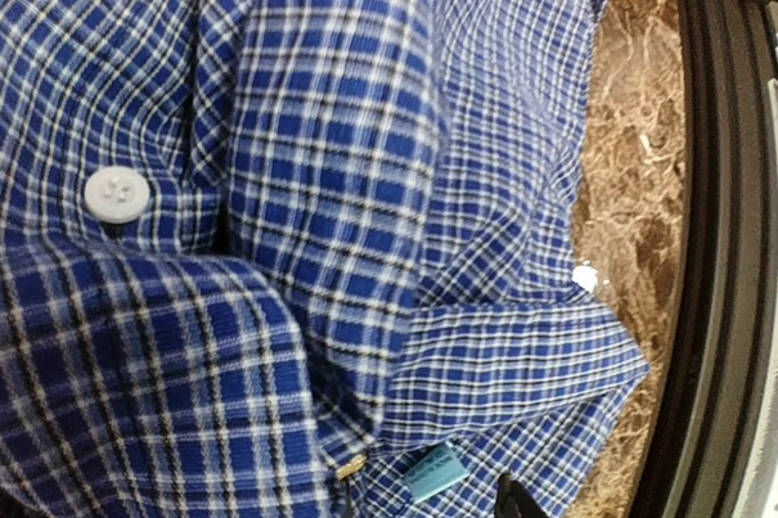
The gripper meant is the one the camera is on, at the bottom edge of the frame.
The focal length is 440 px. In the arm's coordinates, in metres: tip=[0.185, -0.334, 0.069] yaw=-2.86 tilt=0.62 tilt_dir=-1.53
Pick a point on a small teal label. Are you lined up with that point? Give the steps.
Small teal label: pixel (439, 471)
Where the gripper would land if lowered vertically: (390, 460)
Error right in the image ~ 0.015 m
Error up in the image ~ -0.003 m
Image right, in the arm's axes = (cos(yaw), sin(yaw)) = (cos(-2.86), sin(-2.86)) = (-0.961, -0.278)
Image up, in the arm's axes = (-sin(yaw), cos(yaw)) = (0.278, -0.961)
Move = error right * image right + error up * image up = 0.015 * (-0.961, -0.278) + (-0.003) * (0.278, -0.961) = (-0.015, -0.001) m
Target = tip + move = (0.185, -0.334) + (-0.015, -0.001) = (0.170, -0.335) m
Distance to move = sqrt((-0.015)**2 + (-0.001)**2) = 0.015 m
Lined up (within 0.02 m)? 0.015 < 0.02, so yes
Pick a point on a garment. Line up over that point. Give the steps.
Garment: pixel (338, 284)
Where the gripper would land if lowered vertically: (390, 460)
Error right in the image ~ -0.018 m
Error up in the image ~ 0.047 m
Image right, in the arm's axes = (cos(yaw), sin(yaw)) = (cos(-2.86), sin(-2.86)) = (-0.961, -0.278)
Image up, in the arm's axes = (-sin(yaw), cos(yaw)) = (0.278, -0.961)
Move = error right * image right + error up * image up = -0.018 * (-0.961, -0.278) + 0.047 * (0.278, -0.961) = (0.030, -0.040) m
Target = tip + move = (0.185, -0.334) + (0.030, -0.040) = (0.215, -0.374) m
Distance to move = sqrt(0.030**2 + (-0.040)**2) = 0.050 m
Already lined up (within 0.02 m)? 0.050 >= 0.02, so no
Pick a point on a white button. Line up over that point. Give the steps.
White button: pixel (116, 194)
Where the gripper would land if lowered vertically: (390, 460)
Error right in the image ~ -0.059 m
Error up in the image ~ 0.063 m
Image right, in the arm's axes = (cos(yaw), sin(yaw)) = (cos(-2.86), sin(-2.86)) = (-0.961, -0.278)
Image up, in the arm's axes = (-sin(yaw), cos(yaw)) = (0.278, -0.961)
Move = error right * image right + error up * image up = -0.059 * (-0.961, -0.278) + 0.063 * (0.278, -0.961) = (0.074, -0.044) m
Target = tip + move = (0.185, -0.334) + (0.074, -0.044) = (0.259, -0.378) m
Distance to move = sqrt(0.074**2 + (-0.044)**2) = 0.086 m
Already lined up (within 0.02 m)? 0.086 >= 0.02, so no
